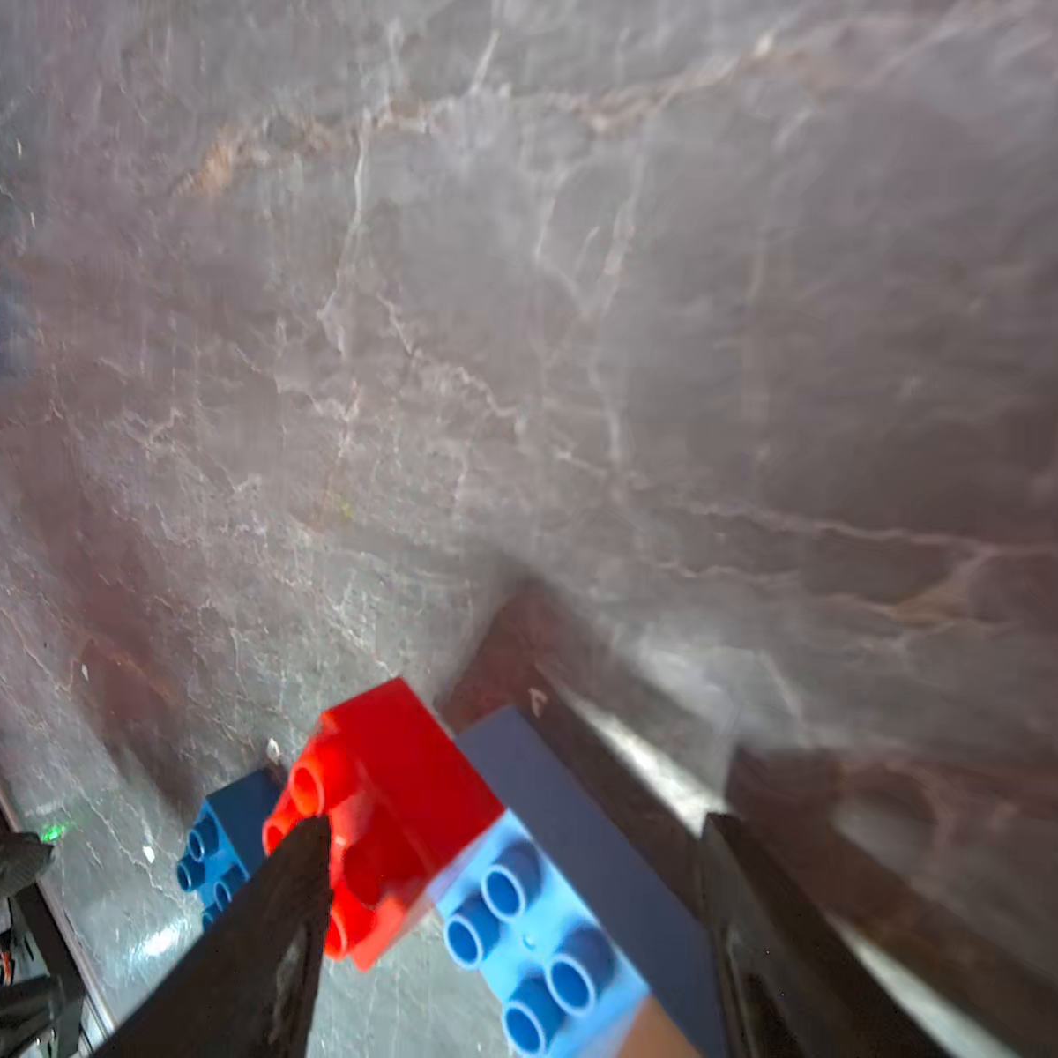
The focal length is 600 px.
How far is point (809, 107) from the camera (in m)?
0.085
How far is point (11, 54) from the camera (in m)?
0.244
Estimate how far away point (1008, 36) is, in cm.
7.2
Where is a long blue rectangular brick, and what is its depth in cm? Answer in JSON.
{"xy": [540, 924], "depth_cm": 10.3}
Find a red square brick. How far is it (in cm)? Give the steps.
Location: (402, 778)
Edges: (301, 755), (433, 881)
Size in pixels = √((433 - 301)² + (881 - 755)²) = 182 px
True size ≈ 3.1 cm
Depth = focal length · true size / size in pixels = 600 · 3.1 / 182 = 10.2 cm
